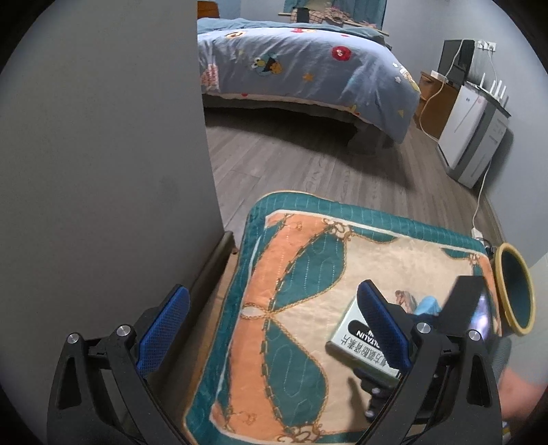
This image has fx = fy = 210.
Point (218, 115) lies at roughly 103.4 centimeters from the camera.
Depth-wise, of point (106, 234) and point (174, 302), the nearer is point (174, 302).
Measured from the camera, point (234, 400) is 17.1 centimeters away.
